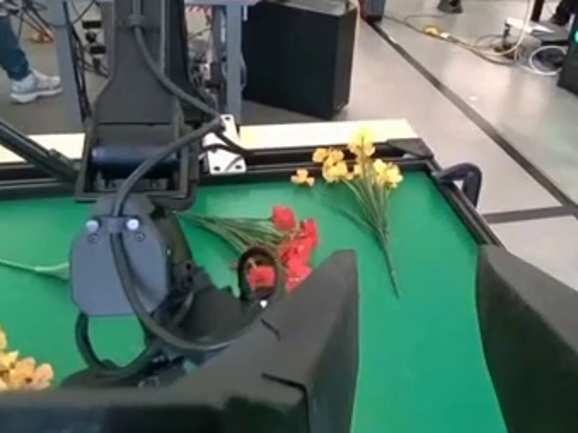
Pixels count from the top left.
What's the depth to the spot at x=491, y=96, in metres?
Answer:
Roughly 3.308 m
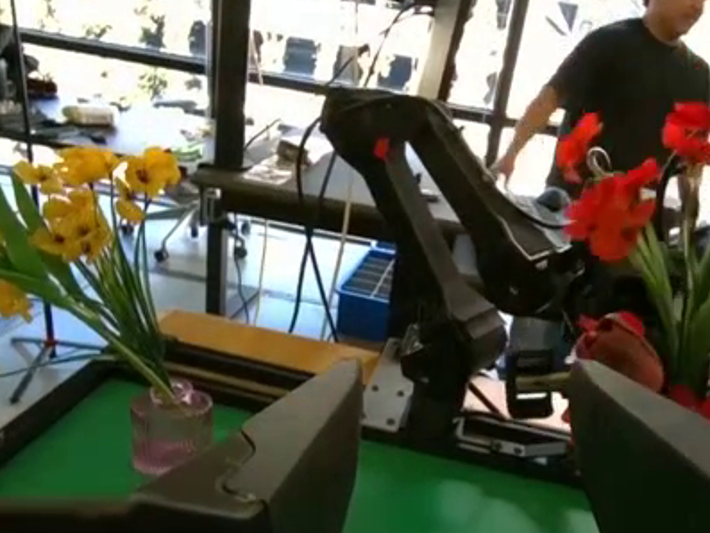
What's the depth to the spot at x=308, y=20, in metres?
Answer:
Roughly 2.979 m
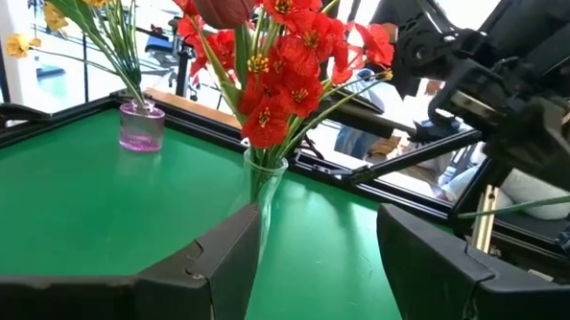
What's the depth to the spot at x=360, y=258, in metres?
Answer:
Roughly 0.443 m
